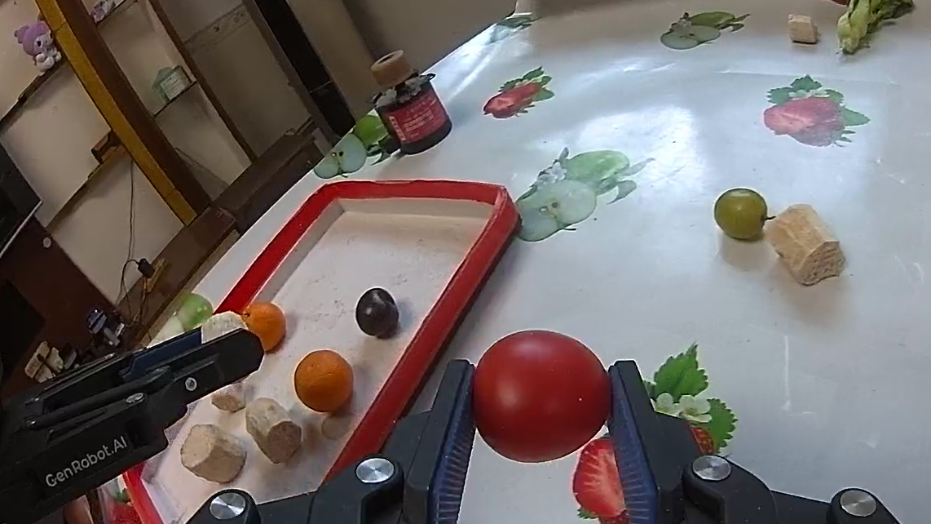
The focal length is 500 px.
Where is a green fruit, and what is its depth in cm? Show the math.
Pixel: (739, 211)
Edge pixels: (740, 188), (740, 239)
Size in pixels = 239 - 188 = 51 px
Actual size ≈ 2.5 cm
Depth = focal length × actual size / size in pixels = 500 × 2.5 / 51 = 24.5 cm
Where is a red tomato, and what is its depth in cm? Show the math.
Pixel: (540, 392)
Edge pixels: (541, 330), (541, 461)
Size in pixels = 461 - 330 = 131 px
Actual size ≈ 2.9 cm
Depth = focal length × actual size / size in pixels = 500 × 2.9 / 131 = 11.1 cm
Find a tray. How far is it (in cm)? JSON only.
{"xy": [427, 241], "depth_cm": 33.9}
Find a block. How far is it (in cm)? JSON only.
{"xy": [799, 233], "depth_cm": 20.6}
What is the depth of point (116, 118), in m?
1.387
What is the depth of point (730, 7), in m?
0.462
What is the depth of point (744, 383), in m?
0.194
